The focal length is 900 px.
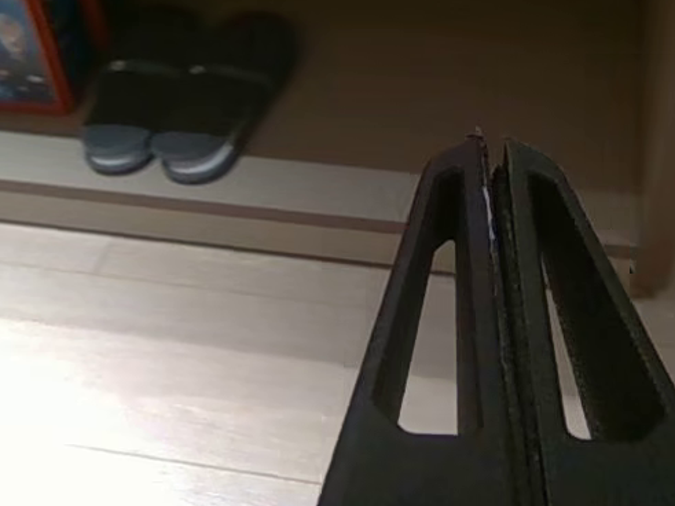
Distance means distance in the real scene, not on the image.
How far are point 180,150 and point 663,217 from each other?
500 millimetres

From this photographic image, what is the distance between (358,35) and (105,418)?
55.4cm

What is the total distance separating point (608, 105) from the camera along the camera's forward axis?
99.7 cm

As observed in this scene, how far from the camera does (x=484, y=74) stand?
3.445 feet

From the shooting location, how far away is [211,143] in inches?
38.12

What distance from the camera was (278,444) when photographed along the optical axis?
0.844 meters

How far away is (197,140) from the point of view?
96.9 cm

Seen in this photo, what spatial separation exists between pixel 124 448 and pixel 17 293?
9.47 inches

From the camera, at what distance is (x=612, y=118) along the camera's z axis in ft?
3.213

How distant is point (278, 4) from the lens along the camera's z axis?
3.849 ft

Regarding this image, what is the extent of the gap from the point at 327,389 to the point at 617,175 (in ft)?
1.232

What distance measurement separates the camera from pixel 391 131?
0.998 metres

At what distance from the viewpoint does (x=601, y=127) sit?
38.36 inches

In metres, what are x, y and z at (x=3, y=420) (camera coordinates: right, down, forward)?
(-0.316, 0.158, 0.889)

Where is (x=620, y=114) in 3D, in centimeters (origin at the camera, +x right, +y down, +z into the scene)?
(32.2, -15.8, 98.5)

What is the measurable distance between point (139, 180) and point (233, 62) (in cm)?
18.4

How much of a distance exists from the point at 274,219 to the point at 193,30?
29.8cm

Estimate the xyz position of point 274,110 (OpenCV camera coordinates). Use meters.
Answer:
(-0.071, -0.166, 1.039)
